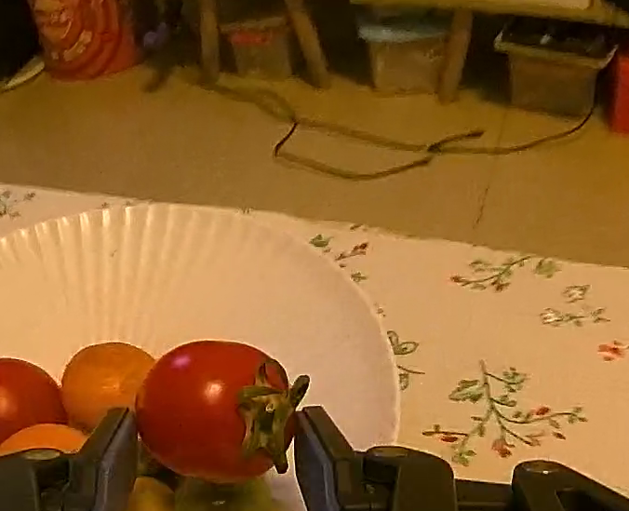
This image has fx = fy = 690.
How far off is the white ribbed plate at (146, 263) from whoever took this picture? -> 27.8cm
How far from the camera would you say the point at (486, 212) is? -> 90.5cm
Looking at this photo, is the point at (434, 110) farther from the camera than the red tomato at (211, 408)? -> yep
Estimate depth: the point at (265, 386). -> 13.7cm
Depth estimate for the point at (296, 348), please. -> 24.0cm
Depth estimate for the point at (284, 119), please. -> 113.8cm
